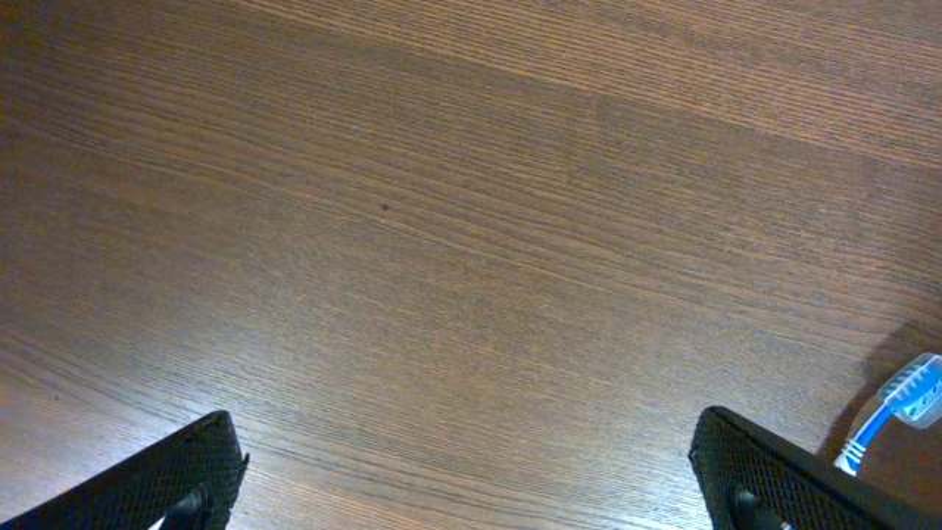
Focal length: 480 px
Operator: The toothbrush located at 910,392: how far in front of the fingers, along the direction the hand points?
(1) 12.5 centimetres
(2) 19.2 centimetres
(3) 29.4 centimetres
(4) 45.0 centimetres
Robot: (1)
Operator: teleop check: sideways distance from claw to the toothbrush located at 910,392?
(1) 23.2 centimetres to the right
(2) 23.2 centimetres to the left
Robot: (1)
